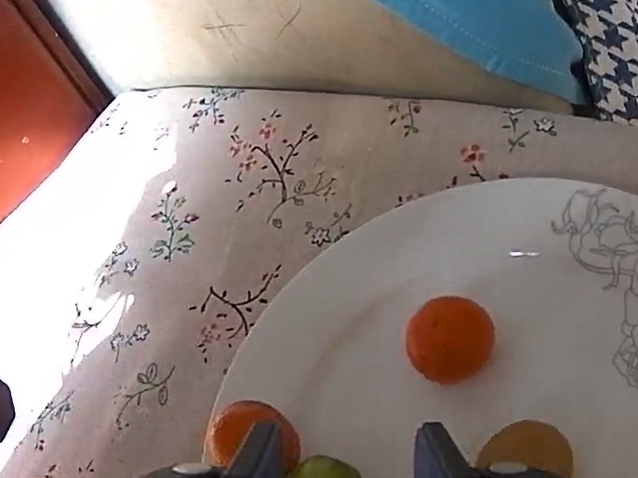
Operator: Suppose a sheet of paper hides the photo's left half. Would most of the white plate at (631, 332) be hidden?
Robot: no
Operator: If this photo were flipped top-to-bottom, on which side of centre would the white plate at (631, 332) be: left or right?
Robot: right
